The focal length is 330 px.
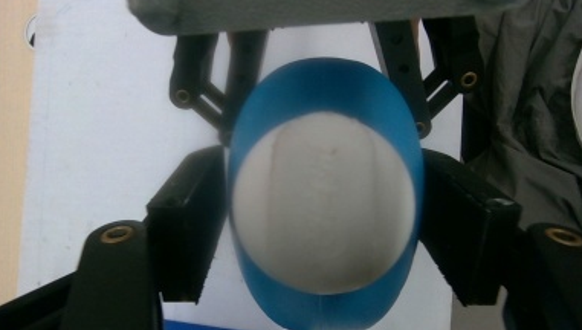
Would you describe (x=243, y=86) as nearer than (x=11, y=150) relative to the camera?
Yes

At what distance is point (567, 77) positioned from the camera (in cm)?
41.6

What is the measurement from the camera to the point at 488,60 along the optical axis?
1.511 feet

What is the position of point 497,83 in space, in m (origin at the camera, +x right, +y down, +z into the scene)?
(0.280, -0.111, 0.453)

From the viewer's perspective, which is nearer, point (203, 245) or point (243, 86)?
point (203, 245)

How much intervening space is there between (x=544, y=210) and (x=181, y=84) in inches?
18.47

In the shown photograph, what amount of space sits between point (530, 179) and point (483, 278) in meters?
0.42

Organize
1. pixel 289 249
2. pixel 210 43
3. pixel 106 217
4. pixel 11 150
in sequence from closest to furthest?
pixel 289 249 < pixel 210 43 < pixel 106 217 < pixel 11 150

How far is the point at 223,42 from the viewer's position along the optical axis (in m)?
0.37

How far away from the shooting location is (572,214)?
40.6 centimetres

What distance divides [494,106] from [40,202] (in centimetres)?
60.1

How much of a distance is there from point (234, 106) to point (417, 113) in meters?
0.06

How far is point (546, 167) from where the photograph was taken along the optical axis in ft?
1.36

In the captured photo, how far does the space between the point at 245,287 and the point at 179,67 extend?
1.003ft

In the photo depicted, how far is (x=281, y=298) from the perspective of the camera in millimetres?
86

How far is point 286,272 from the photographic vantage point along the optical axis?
75 millimetres

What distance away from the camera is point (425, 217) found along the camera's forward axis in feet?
0.31

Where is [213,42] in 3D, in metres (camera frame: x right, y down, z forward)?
(-0.025, -0.040, 0.106)

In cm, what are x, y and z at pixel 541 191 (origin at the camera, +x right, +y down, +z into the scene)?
(30.6, 3.3, 41.1)

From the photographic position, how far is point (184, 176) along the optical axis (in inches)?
3.33

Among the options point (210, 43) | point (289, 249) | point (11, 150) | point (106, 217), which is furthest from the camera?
point (11, 150)

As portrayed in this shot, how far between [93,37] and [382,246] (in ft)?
1.44
